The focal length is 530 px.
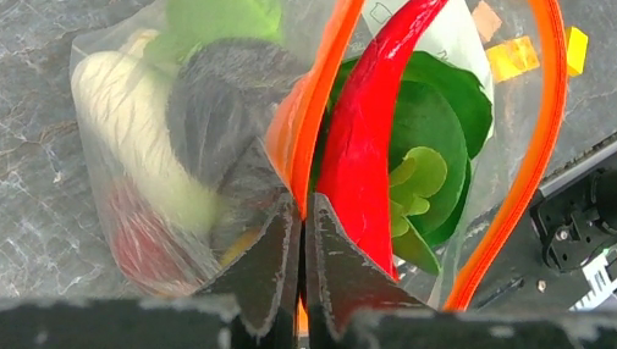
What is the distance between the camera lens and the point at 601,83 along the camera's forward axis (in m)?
0.588

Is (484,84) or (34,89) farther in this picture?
(34,89)

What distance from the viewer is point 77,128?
13.49 inches

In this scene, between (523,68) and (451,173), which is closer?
(451,173)

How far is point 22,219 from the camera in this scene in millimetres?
322

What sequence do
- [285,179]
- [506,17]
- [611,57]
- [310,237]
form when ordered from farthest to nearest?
[611,57], [506,17], [285,179], [310,237]

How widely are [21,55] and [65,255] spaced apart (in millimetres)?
131

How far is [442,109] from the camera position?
0.238 meters

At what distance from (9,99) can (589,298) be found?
526 mm

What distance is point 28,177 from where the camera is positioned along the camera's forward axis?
12.87 inches

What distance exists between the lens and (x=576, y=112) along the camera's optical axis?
55.9cm

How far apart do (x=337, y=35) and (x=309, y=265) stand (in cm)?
6.7

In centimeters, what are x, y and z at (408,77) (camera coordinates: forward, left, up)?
(24.5, -4.7, 4.6)

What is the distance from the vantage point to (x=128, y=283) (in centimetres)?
34.3

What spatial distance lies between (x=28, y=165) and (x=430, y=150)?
0.813 ft

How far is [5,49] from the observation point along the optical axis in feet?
1.086

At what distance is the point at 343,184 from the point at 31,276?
22.5 cm

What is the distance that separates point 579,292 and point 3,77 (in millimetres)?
518

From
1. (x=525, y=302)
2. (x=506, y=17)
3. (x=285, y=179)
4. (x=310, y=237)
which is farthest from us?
(x=506, y=17)

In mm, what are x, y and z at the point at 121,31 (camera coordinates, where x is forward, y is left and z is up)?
(360, 130, 100)

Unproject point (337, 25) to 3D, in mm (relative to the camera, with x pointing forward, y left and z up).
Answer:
(140, -8, 41)

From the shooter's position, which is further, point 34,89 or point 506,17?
point 506,17

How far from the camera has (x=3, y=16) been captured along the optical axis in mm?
333
